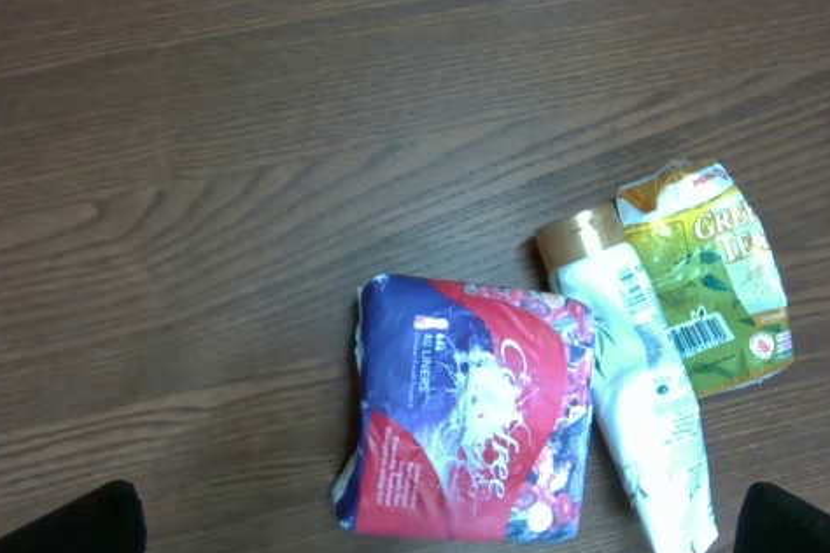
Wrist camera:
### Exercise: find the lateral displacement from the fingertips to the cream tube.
12.0 cm right

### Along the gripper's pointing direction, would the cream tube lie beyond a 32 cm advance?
no

